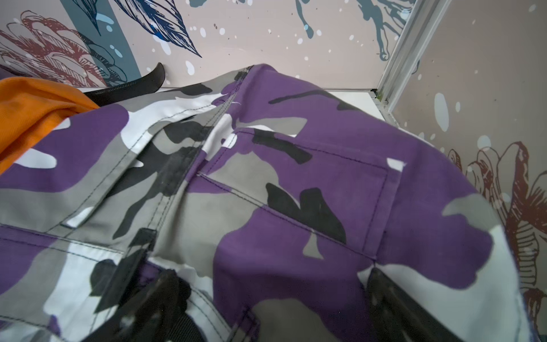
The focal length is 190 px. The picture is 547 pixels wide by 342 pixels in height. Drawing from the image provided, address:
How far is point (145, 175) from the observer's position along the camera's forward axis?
0.15 metres

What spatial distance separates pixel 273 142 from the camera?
16.6cm

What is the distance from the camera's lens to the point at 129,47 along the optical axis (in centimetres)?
39.7

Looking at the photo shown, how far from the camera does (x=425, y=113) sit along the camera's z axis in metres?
0.37

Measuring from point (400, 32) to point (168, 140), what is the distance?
18.82 inches

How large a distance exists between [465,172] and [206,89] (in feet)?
1.26

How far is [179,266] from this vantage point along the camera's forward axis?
0.387 ft

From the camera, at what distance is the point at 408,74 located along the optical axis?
408 millimetres

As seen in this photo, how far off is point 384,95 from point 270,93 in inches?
14.83

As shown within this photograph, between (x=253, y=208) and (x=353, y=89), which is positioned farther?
(x=353, y=89)

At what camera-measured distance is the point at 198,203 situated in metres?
0.14

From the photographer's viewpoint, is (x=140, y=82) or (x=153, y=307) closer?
(x=153, y=307)

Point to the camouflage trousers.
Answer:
(296, 177)

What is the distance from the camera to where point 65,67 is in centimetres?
41.8

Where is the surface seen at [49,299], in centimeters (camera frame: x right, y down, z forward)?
(-13.4, 7.3, 11.5)

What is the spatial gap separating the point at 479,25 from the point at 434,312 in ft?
1.23

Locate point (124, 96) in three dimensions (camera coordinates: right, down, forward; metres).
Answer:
(-0.279, -0.128, 0.362)

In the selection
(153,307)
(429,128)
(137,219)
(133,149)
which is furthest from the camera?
(429,128)
